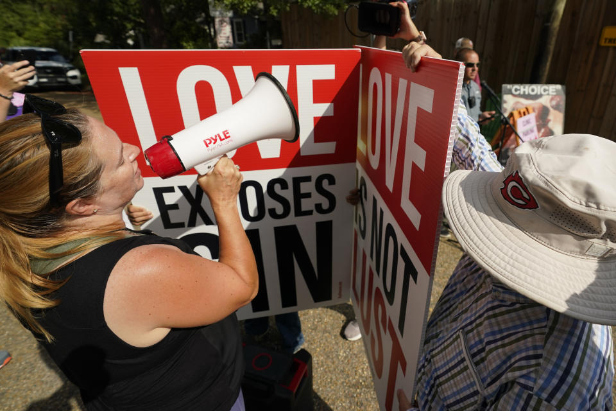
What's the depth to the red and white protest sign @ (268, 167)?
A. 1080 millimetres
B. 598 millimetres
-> A
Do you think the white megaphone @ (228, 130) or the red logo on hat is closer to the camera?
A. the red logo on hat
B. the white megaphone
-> A
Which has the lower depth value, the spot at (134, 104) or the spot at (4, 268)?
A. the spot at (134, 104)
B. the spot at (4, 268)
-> B
